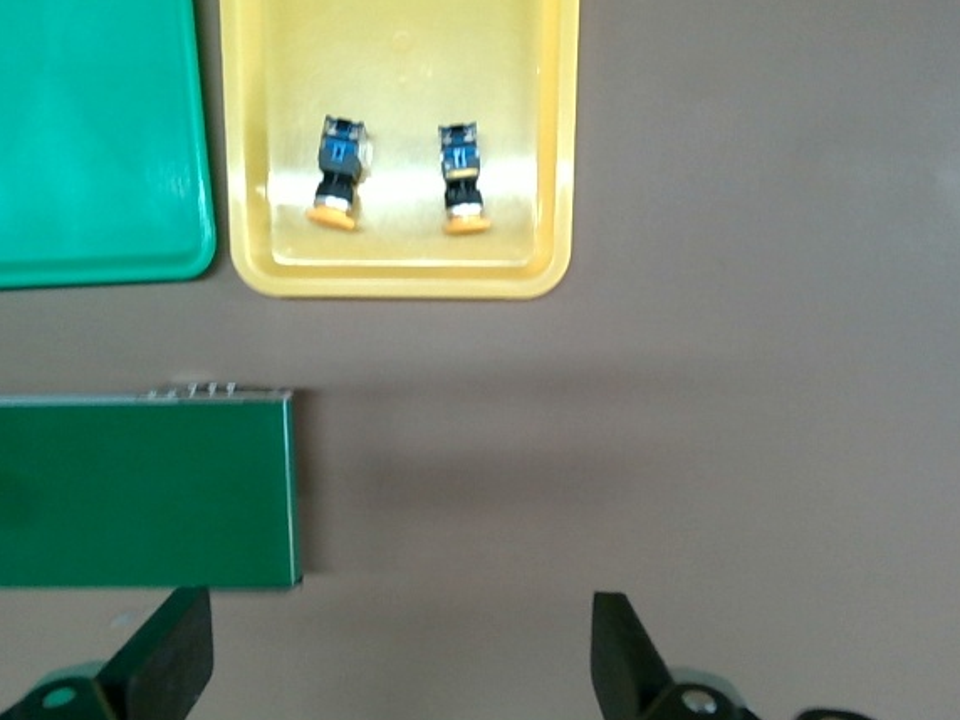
To grasp the green tray @ x=104, y=490, the jaws have to slide left.
The scene depth at the green tray @ x=104, y=490 is 49.4 centimeters.
